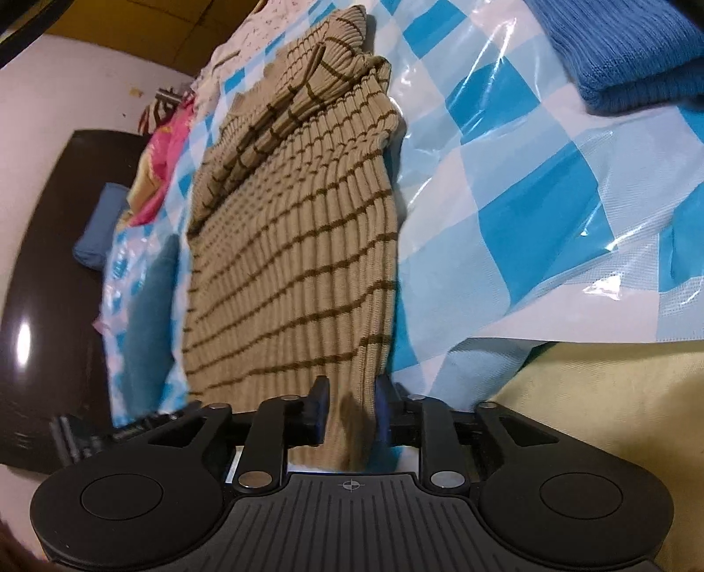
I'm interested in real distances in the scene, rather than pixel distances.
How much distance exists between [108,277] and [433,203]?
0.997 metres

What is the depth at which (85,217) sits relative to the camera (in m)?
0.983

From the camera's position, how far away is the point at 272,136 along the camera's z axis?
11.66 inches

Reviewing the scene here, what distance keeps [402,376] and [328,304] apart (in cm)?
6.3

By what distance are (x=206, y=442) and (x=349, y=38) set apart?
339mm

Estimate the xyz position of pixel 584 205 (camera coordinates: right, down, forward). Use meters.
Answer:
(0.079, -0.033, 0.087)

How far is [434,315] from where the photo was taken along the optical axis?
15.3 cm

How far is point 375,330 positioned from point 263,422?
0.309ft

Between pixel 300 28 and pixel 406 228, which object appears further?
pixel 300 28

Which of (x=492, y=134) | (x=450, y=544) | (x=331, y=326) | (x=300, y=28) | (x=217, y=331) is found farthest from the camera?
(x=300, y=28)

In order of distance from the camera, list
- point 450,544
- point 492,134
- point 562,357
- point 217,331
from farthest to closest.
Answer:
point 217,331 → point 492,134 → point 562,357 → point 450,544

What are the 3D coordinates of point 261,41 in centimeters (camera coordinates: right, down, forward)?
(-18.8, -54.1, 49.2)

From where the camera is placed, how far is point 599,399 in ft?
0.202

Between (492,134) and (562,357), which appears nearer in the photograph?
(562,357)

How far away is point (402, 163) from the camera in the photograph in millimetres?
203

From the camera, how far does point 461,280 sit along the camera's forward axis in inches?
5.62

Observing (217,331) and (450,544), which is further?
(217,331)

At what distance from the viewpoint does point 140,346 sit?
1.581 feet

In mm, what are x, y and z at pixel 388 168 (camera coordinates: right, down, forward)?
(25, -92, 209)

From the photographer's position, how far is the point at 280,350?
0.219 m

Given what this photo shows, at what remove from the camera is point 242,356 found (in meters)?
0.274

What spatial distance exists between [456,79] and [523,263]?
0.487ft

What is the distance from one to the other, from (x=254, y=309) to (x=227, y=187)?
0.683ft
